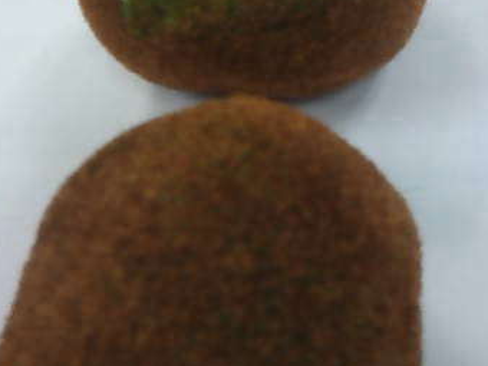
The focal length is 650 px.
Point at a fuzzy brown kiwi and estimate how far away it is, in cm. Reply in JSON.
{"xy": [216, 307], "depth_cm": 7.2}
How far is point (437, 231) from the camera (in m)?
0.124
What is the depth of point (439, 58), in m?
0.145
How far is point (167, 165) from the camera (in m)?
0.081
